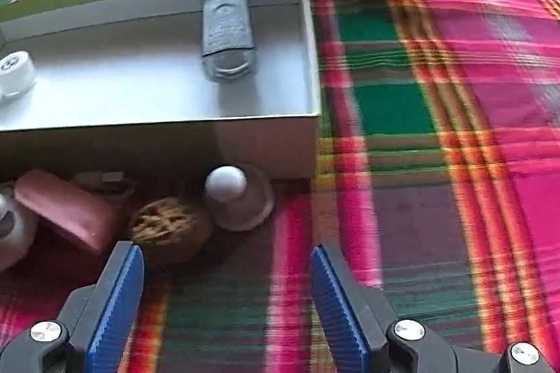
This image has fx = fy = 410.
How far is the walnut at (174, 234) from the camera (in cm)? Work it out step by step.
True span ≈ 2.4 cm
Opposite edges: (152, 201), (190, 259)
Span in the image = √((190 − 152)² + (259 − 201)²) = 69 px
Distance from the camera = focal length × true span ÷ span in the image = 410 × 2.4 ÷ 69 = 14.3 cm
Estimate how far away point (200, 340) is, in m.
0.128
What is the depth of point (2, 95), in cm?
24.7
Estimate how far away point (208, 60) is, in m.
0.199
